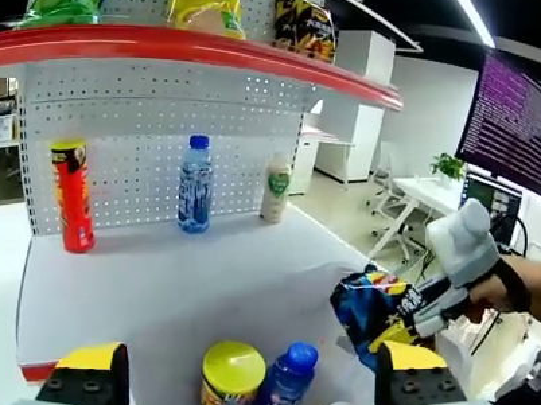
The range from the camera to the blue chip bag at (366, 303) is 29.5 cm.
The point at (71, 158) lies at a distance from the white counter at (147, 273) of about 24.0 cm.
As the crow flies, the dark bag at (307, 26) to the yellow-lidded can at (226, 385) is 65.9 cm.
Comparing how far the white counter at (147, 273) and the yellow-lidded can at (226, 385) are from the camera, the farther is the white counter.
